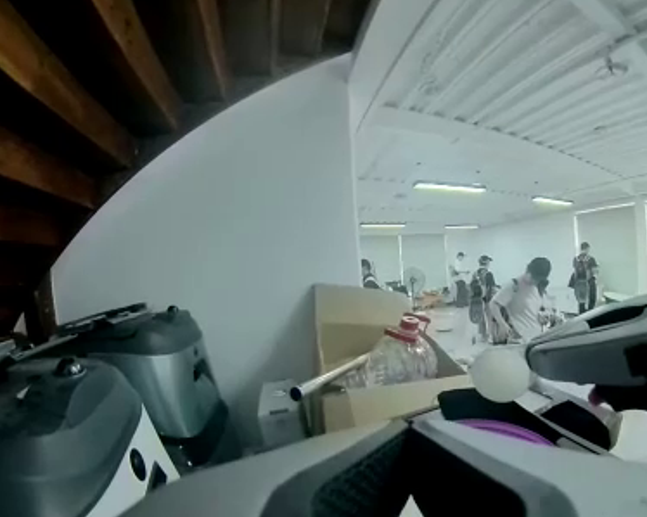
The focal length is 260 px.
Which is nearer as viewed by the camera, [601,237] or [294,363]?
[294,363]

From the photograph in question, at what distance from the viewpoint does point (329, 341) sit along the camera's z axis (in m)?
1.210

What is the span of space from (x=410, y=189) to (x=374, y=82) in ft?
8.899

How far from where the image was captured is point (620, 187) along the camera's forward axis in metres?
2.567

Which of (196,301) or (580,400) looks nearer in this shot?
(580,400)

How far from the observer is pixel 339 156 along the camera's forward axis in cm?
147.2

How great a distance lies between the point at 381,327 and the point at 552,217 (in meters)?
5.219

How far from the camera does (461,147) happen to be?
2.660 meters

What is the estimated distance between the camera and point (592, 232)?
336.9 cm

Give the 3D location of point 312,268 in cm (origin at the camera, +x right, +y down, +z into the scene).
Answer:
(-6.1, 5.4, 141.8)

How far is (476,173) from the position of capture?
3.345m

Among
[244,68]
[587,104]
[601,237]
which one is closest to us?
[244,68]

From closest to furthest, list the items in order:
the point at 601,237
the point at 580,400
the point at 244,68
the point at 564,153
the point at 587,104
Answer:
1. the point at 580,400
2. the point at 244,68
3. the point at 587,104
4. the point at 564,153
5. the point at 601,237

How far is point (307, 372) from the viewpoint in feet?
4.482

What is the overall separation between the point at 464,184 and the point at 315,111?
2819 mm

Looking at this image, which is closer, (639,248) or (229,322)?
(229,322)

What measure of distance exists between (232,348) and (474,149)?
310.1cm

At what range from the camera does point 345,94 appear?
1481 mm

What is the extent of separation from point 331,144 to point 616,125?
9.386ft

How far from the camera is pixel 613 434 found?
434mm

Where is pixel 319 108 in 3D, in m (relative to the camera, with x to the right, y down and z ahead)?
(-0.059, -0.850, 1.440)

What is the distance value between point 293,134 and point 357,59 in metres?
0.552

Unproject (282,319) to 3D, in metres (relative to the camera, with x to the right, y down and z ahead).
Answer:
(-0.217, 0.308, 1.371)
